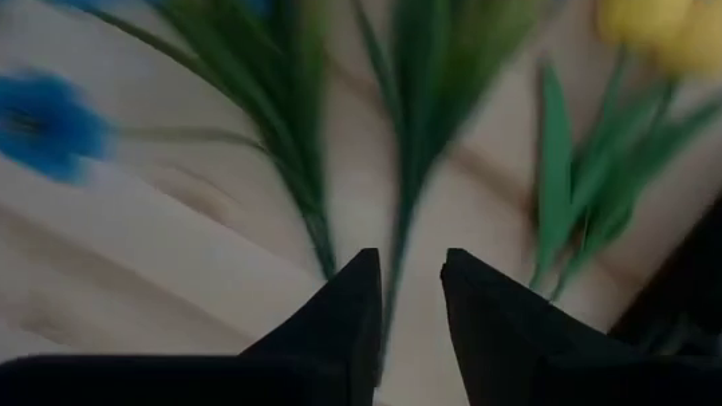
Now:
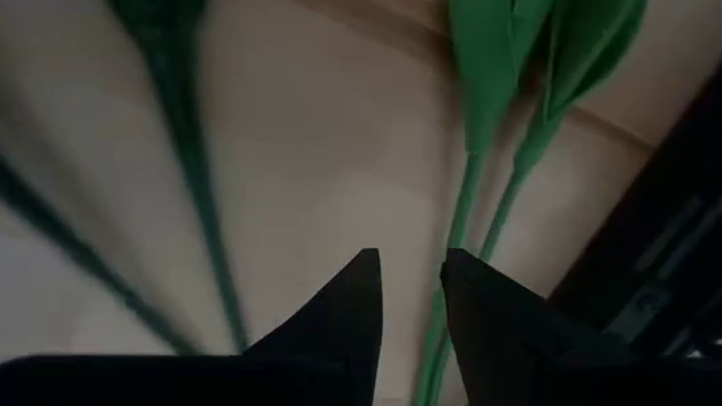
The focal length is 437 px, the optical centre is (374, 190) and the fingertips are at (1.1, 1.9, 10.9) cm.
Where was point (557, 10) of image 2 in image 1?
[593, 204]
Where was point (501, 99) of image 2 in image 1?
[558, 241]
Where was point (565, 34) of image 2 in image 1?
[593, 215]
